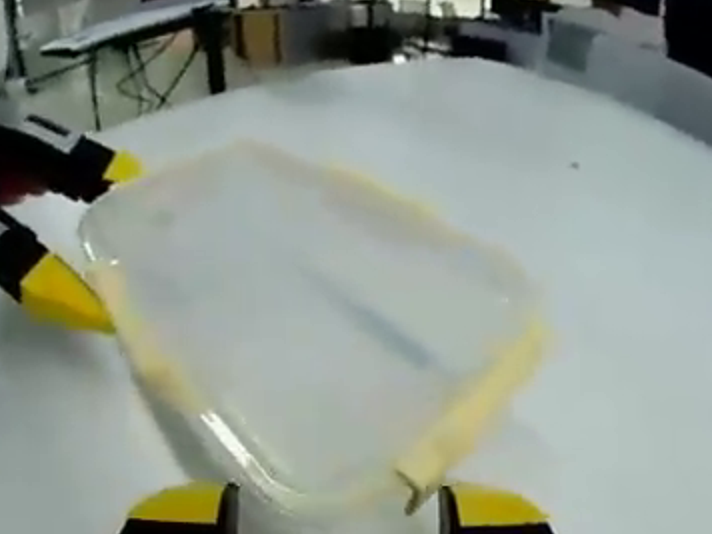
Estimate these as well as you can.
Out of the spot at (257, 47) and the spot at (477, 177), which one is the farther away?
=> the spot at (257, 47)
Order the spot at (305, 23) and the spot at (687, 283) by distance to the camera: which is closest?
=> the spot at (687, 283)
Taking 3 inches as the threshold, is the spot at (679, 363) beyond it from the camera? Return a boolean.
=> true
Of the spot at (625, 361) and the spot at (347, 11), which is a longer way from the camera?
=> the spot at (347, 11)
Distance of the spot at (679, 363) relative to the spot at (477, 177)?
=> 9.1 inches
